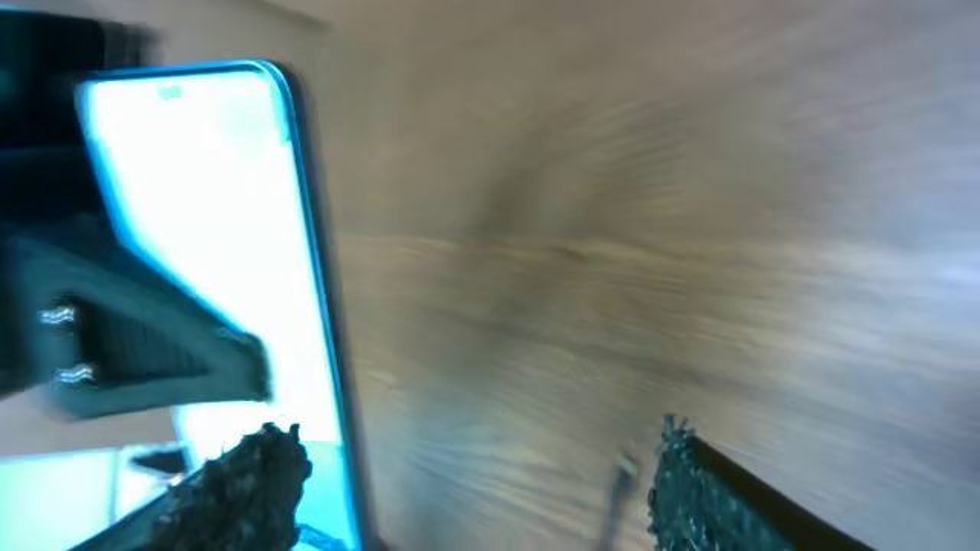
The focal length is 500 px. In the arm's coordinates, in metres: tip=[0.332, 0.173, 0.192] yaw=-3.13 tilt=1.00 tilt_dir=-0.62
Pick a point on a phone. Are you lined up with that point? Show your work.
Phone: pixel (195, 129)
Where the gripper would land if it went straight down: (842, 380)
Error right in the picture ≈ -0.066 m
Error up in the picture ≈ 0.075 m
Picture right, in the arm's axes = (cos(yaw), sin(yaw)) = (cos(-3.13), sin(-3.13)) = (-1.000, -0.012)
Picture up, in the arm's axes = (-sin(yaw), cos(yaw)) = (0.012, -1.000)
Move = error right * picture right + error up * picture up = -0.066 * (-1.000, -0.012) + 0.075 * (0.012, -1.000) = (0.067, -0.074) m
Goal = tip + move = (0.332, 0.173) + (0.067, -0.074) = (0.399, 0.099) m
Length of the move = sqrt(0.067^2 + (-0.074)^2) = 0.100 m
Lined up (within 0.02 m)? 0.100 >= 0.02, so no
